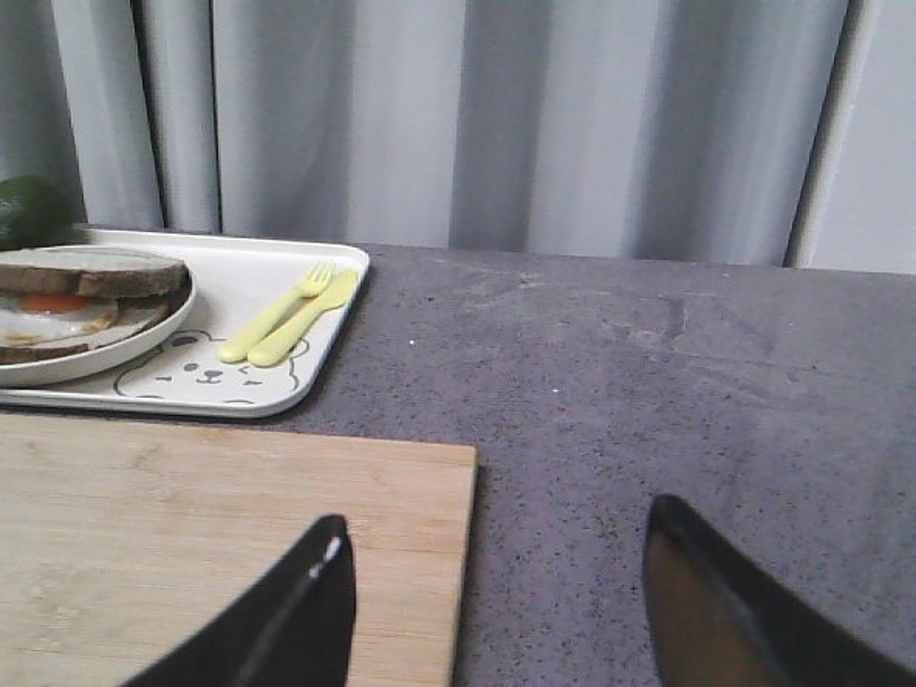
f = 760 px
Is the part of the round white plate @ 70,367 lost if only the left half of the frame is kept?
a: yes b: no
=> b
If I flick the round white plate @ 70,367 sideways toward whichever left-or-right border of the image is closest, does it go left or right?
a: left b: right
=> a
